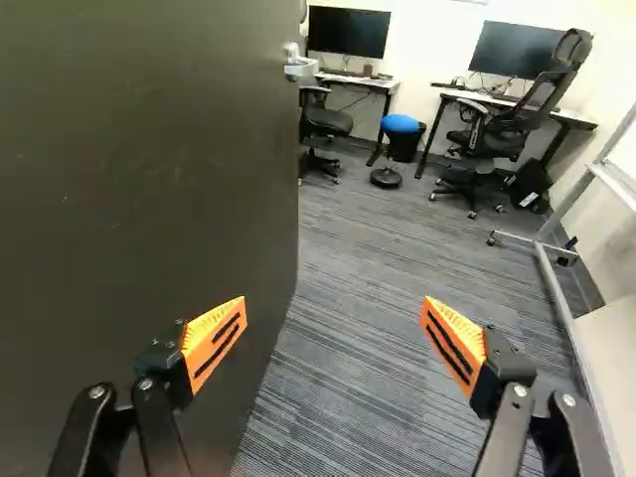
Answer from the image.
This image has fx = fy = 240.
<question>what is the distance from camera to point x=247, y=140 minus the distance to the black door at x=148, y=218
(in metres) Return JSON.</question>
<answer>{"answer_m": 0.193}</answer>
<question>The handle at x=300, y=64 is how far from the camera (metres)? Return JSON.</question>
<answer>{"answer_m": 0.582}</answer>
<question>What's the depth of point x=301, y=380 in this frame (metres)? Return JSON.</question>
<answer>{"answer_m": 0.980}</answer>
